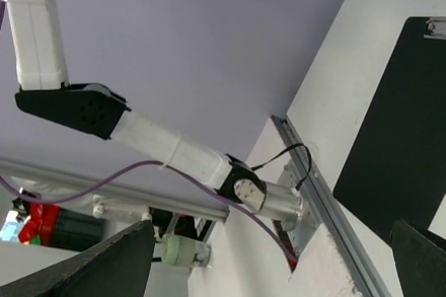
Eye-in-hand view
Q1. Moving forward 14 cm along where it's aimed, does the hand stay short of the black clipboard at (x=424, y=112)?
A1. yep

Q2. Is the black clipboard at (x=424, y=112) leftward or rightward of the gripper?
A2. right

